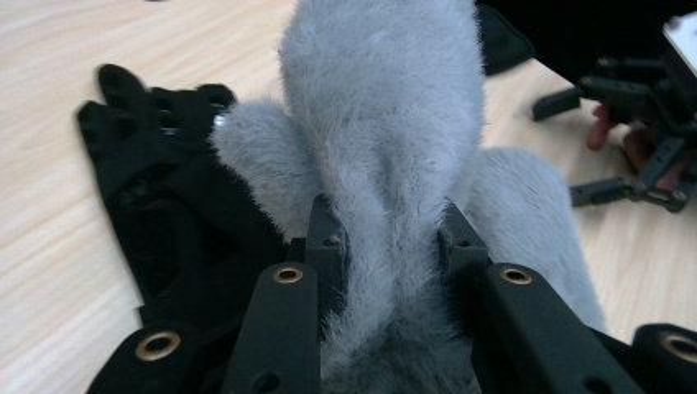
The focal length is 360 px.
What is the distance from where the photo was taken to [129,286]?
18.6 centimetres

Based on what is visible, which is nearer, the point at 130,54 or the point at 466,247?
the point at 466,247

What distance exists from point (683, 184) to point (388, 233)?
273 millimetres

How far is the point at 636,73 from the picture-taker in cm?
28.8

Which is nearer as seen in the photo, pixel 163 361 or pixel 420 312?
pixel 163 361

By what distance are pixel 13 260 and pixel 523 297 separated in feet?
0.76

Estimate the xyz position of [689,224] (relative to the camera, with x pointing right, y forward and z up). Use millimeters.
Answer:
(303, 315, -24)

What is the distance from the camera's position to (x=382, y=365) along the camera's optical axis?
3.42 inches

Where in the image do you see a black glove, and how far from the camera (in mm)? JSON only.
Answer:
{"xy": [155, 197], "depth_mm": 193}

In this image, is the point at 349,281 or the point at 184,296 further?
the point at 184,296

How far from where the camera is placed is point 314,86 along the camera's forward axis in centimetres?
11.2

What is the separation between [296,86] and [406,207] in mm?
57

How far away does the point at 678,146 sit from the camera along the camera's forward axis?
0.825ft

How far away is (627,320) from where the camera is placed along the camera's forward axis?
25.0 cm

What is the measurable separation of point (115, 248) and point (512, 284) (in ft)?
0.66

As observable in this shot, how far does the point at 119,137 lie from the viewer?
21.1 cm

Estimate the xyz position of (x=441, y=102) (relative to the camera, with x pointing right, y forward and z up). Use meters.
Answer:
(0.027, 0.105, 0.028)

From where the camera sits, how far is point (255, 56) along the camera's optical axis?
29.1 centimetres
